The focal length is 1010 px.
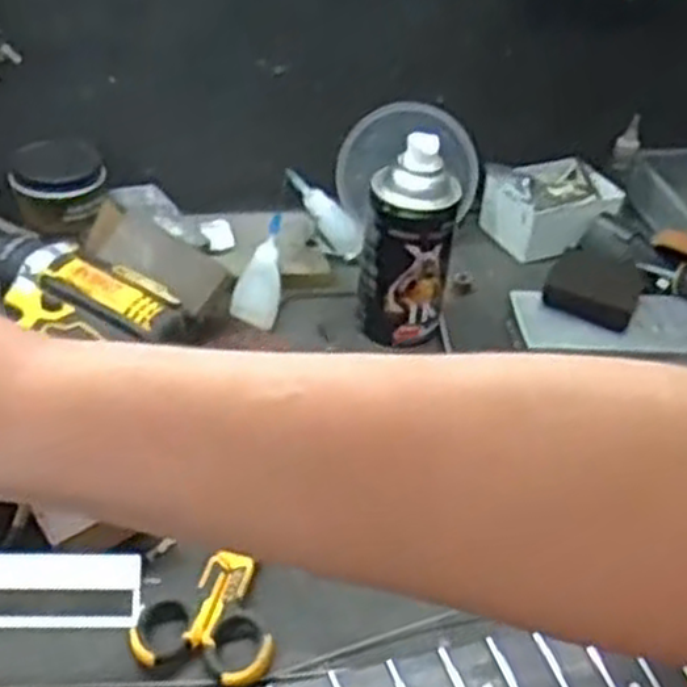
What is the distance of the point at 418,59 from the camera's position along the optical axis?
33.87 inches

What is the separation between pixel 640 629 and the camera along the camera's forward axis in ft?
0.994

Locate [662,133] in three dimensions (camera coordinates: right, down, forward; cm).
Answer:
(39.5, -25.9, 127.2)

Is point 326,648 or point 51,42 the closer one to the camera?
point 326,648

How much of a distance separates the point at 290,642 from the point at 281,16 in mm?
500

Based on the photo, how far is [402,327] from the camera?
0.756 metres

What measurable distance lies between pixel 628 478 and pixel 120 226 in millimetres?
532

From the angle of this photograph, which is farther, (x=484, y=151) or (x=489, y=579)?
(x=484, y=151)

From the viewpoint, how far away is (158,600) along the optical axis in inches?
21.10

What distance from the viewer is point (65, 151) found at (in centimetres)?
80.3

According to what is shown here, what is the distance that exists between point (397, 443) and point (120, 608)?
257mm

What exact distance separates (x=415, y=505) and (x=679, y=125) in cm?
107.6

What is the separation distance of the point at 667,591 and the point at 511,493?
54 millimetres

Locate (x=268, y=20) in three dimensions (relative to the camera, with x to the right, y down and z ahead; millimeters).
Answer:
(-59, -254, 810)

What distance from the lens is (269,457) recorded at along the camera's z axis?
29.3 cm

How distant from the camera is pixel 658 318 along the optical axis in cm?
78.3

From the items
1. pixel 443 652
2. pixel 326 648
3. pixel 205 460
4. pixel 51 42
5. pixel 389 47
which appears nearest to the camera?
pixel 205 460

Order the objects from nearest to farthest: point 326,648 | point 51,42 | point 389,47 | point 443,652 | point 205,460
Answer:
point 205,460 < point 443,652 < point 326,648 < point 51,42 < point 389,47

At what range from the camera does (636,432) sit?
0.292 meters

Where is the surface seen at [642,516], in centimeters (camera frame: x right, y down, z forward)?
(8.6, 5.0, 28.7)

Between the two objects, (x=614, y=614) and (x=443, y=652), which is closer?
(x=614, y=614)

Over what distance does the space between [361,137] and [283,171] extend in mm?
74

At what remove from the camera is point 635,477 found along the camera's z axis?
0.942 feet
